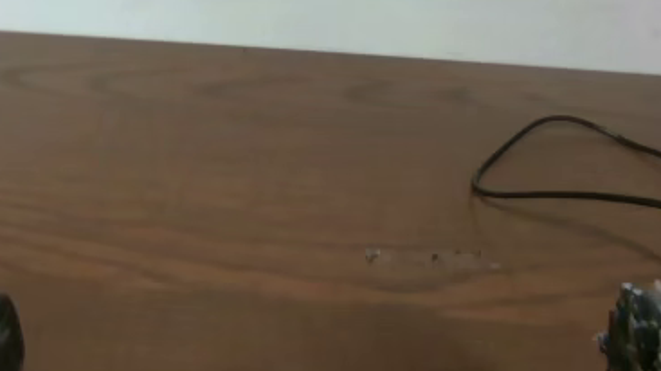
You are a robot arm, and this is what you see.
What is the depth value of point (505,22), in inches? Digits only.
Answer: 23.4
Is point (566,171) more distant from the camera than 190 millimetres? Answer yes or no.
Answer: Yes
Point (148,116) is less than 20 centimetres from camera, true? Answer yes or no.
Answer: No
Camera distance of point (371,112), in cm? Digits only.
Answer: 51.5
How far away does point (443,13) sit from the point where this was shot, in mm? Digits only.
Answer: 592
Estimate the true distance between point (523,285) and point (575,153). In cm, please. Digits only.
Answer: 17.1
